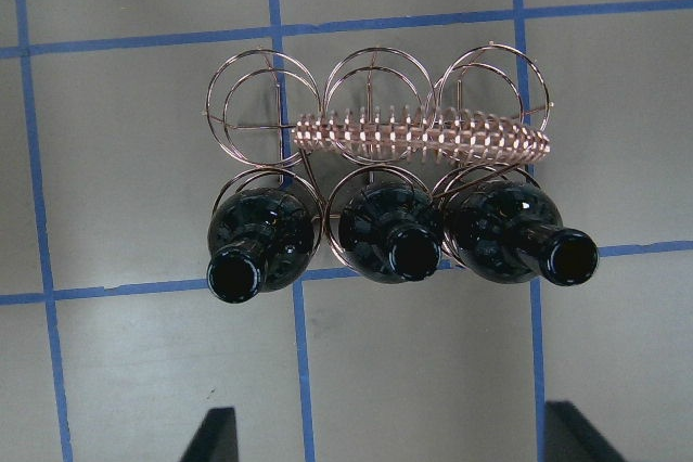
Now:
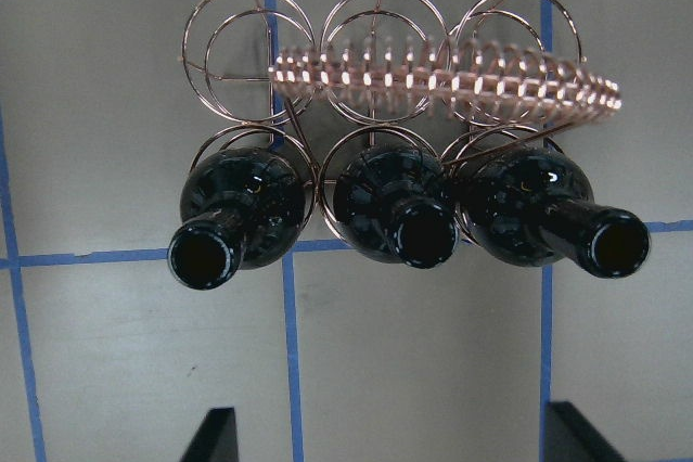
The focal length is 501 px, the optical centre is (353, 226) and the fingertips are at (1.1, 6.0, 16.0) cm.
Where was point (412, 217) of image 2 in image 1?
[402, 239]
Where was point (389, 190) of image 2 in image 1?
[386, 219]
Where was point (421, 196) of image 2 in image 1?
[412, 223]
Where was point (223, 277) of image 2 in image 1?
[252, 291]
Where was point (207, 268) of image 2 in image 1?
[238, 285]
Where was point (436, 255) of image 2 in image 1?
[424, 271]
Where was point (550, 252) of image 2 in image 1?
[527, 269]
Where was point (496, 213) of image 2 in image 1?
[478, 237]
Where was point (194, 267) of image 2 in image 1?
[228, 284]
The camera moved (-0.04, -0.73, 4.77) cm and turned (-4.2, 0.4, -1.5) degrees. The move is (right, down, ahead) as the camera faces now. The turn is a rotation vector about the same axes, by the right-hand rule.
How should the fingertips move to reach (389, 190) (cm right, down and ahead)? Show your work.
Match in image 1: (386, 219)
Lens distortion: small
Corrected for the turn = (386, 219) rotated by (4.2, -0.4, 1.5) degrees = (383, 183)
Parallax in y = 183 − 190 = -7 px, too small to triangulate
Depth by eye ≈ 25.6 cm
Right of the camera = (x − centre x) × depth ÷ focal length = (389 − 353) × 25.6 ÷ 501 = 1.8 cm
Down from the camera = (y − centre y) × depth ÷ focal length = (190 − 226) × 25.6 ÷ 501 = -1.8 cm
From the fingertips = (right, down, depth) − fingertips = (1.8, -1.8, 25.6) − (1.1, 6.0, 16.0) = (0.7, -7.8, 9.6) cm
Between the fingers? no
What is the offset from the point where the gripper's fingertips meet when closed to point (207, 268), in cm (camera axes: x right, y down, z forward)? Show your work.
Match in image 1: (238, 285)
Lens distortion: small
Corrected for the turn = (238, 285) rotated by (4.2, -0.4, 1.5) degrees = (234, 245)
Parallax in x = 234 − 207 = 27 px
Pixels from centre = 234 − 353 = -119 px
Depth = (focal length × move right − pixels from centre × move ahead) ÷ parallax = (501 × (-0.04) − (-119) × 4.77) ÷ 27 = (-20.04 − (-567.63)) ÷ 27 = 547.59 ÷ 27 = 20.3 cm
Right of the camera = (x − centre x) × depth ÷ focal length = (207 − 353) × 20.3 ÷ 501 = -5.9 cm
Down from the camera = (y − centre y) × depth ÷ focal length = (268 − 226) × 20.3 ÷ 501 = 1.7 cm
From the fingertips = (right, down, depth) − fingertips = (-5.9, 1.7, 20.3) − (1.1, 6.0, 16.0) = (-7.0, -4.3, 4.3) cm
Between the fingers? no
